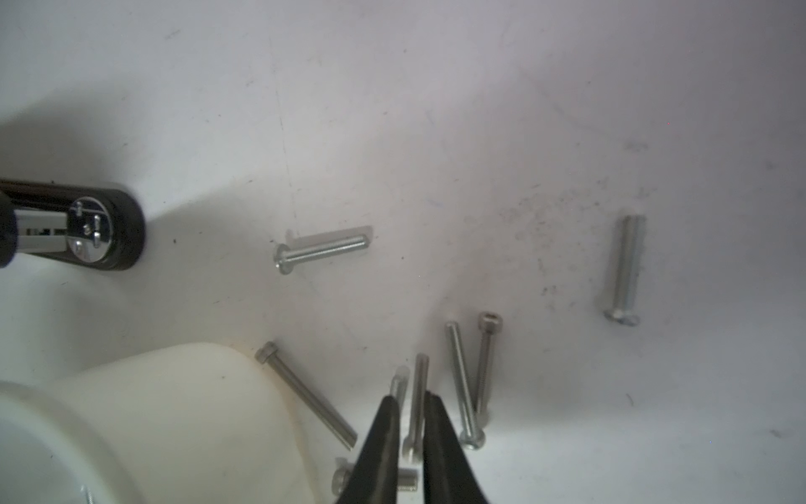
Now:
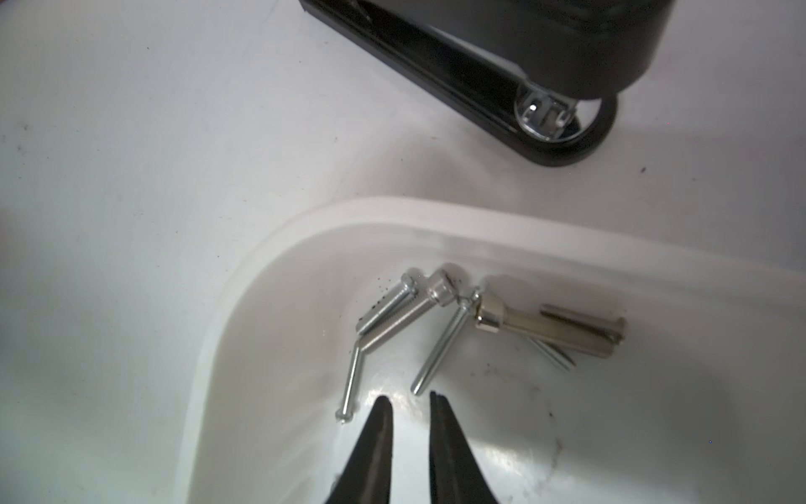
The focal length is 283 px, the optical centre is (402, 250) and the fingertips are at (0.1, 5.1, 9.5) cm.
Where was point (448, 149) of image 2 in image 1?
[75, 285]
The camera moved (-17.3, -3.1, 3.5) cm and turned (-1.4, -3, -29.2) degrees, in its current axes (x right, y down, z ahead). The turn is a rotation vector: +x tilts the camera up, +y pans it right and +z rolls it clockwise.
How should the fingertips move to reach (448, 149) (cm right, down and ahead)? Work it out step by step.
Match in image 1: (75, 285)
Lens distortion: small
Corrected for the turn = (75, 285) rotated by (1.4, 3, 29.2) degrees = (130, 125)
Disparity in x = 130 − 448 = -318 px
Pixels from centre = 130 − 402 = -272 px
Depth = (focal length × move right − pixels from centre × move ahead) ÷ disparity = (283 × (-17.3) − (-272) × 3.5) ÷ (-318) = (-4895.9 − (-952)) ÷ (-318) = -3943.9 ÷ (-318) = 12.4 cm
Right of the camera ≈ 2.0 cm
Down from the camera ≈ -4.1 cm
Offset = (right, down, depth) − fingertips = (2.0, -4.1, 12.4) − (0.1, 5.1, 9.5) = (1.9, -9.2, 2.9) cm
Would closing now pinch that exact spot? no
